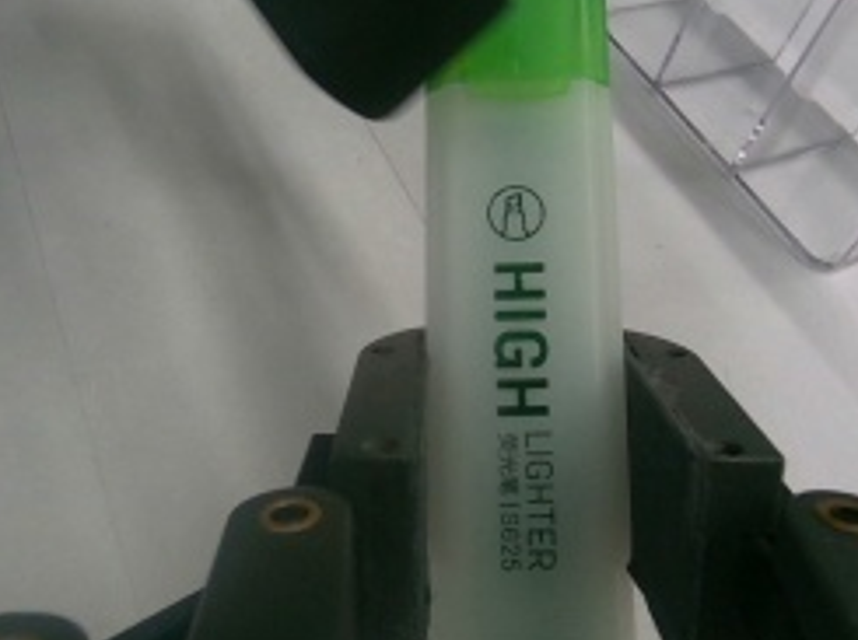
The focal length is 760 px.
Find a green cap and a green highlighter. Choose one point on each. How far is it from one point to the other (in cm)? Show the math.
Green cap: at (541, 47), depth ≈ 8.1 cm
Green highlighter: at (523, 403), depth ≈ 8.0 cm
Gap in the image plane ≈ 3.8 cm
Depth gap = 8.1 - 8.0 = 0.1 cm
Distance = sqrt(gap in the image plane^2 + depth gap^2) = sqrt(3.8^2 + 0.1^2) = 3.8 cm
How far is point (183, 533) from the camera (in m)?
0.148
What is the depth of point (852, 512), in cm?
7.1
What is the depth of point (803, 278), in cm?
21.9
